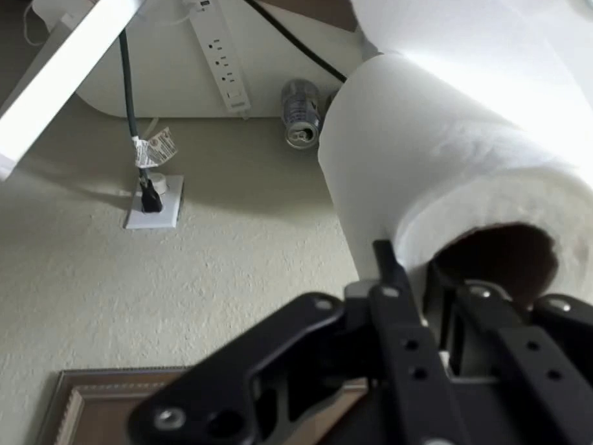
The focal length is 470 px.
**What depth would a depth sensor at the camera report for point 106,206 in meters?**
Approximately 0.691 m.

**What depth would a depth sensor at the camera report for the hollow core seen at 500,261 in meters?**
Approximately 0.168 m.

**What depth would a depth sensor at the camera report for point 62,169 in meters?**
Approximately 0.738 m.

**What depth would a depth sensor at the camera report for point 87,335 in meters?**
Approximately 0.562 m.

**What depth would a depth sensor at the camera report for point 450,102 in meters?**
Approximately 0.172 m.

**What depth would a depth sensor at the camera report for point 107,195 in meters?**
Approximately 0.703 m.

